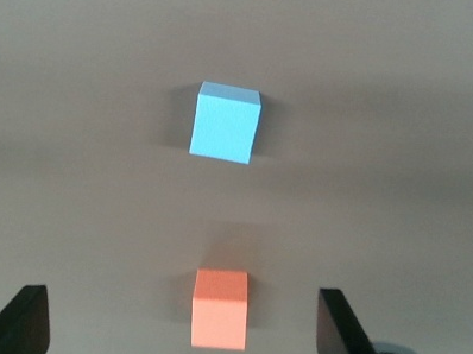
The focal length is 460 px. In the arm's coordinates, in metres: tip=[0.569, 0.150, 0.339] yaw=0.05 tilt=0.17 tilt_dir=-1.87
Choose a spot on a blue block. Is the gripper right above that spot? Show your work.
Blue block: at (227, 117)
Spot straight below the gripper: (220, 115)
Offset right in the picture ≈ 0.007 m
Offset up in the picture ≈ -0.001 m
Picture right, in the arm's axes = (cos(yaw), sin(yaw)) = (cos(0.05), sin(0.05)) = (0.999, 0.050)
Picture up, in the arm's axes = (-sin(yaw), cos(yaw)) = (-0.050, 0.999)
Move = offset right × picture right + offset up × picture up = 0.007 × (0.999, 0.050) + (-0.001) × (-0.050, 0.999) = (0.007, -0.001) m
New position = tip + move = (0.569, 0.150) + (0.007, -0.001) = (0.576, 0.149) m
Distance to move = √(0.007² + (-0.001)²) = 0.007 m
Lined up (within 0.02 m)? 0.007 < 0.02, so yes
